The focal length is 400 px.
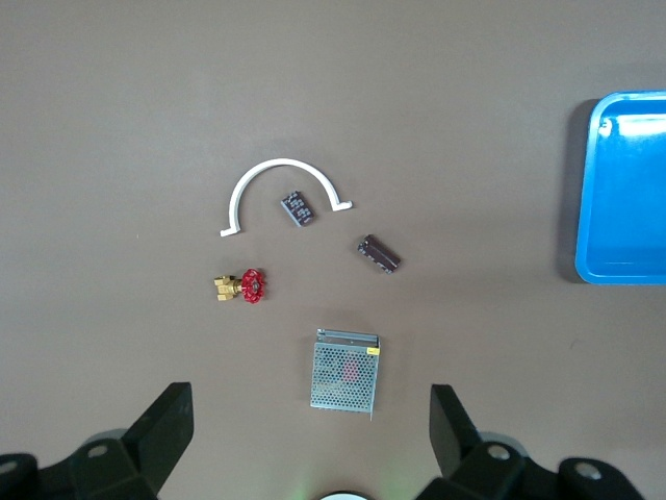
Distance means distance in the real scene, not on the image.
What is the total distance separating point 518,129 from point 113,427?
82.1 cm

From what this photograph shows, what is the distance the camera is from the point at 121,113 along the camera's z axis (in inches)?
23.53

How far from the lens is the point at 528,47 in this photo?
553 millimetres

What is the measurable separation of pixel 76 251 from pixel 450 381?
638mm

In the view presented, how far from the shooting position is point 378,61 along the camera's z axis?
566 millimetres

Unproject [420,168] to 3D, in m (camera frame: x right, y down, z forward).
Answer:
(0.124, -0.126, 0.591)

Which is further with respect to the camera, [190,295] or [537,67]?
[190,295]

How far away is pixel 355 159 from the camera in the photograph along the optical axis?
0.594 m

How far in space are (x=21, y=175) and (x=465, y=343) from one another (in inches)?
29.33

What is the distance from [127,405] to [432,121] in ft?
2.242

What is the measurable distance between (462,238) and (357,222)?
16.0cm

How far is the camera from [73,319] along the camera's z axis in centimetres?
66.6

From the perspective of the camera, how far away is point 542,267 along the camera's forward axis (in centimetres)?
61.0

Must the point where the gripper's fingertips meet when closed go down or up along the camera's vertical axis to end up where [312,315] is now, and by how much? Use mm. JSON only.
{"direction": "down", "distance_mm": 34}

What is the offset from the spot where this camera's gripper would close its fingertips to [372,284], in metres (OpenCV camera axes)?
(0.066, -0.015, 0.465)

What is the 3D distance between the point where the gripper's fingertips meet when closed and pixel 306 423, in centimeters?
56.5

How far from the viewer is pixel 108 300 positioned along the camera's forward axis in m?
0.657

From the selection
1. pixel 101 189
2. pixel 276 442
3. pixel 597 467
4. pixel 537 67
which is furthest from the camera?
pixel 276 442

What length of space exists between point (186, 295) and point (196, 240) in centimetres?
9.3

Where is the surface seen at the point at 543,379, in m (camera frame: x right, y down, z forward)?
(0.334, 0.201, 0.644)

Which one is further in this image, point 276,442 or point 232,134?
point 276,442

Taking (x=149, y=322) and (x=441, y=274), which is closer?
(x=441, y=274)

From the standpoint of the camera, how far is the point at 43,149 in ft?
2.014

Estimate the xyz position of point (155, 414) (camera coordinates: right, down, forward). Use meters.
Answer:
(-0.057, 0.050, 0.125)

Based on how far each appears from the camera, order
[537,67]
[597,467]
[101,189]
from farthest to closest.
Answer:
[101,189] → [537,67] → [597,467]

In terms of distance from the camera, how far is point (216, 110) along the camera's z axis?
59.1cm

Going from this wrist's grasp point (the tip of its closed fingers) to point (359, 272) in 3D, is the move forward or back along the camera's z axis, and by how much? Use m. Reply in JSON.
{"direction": "forward", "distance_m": 0.462}
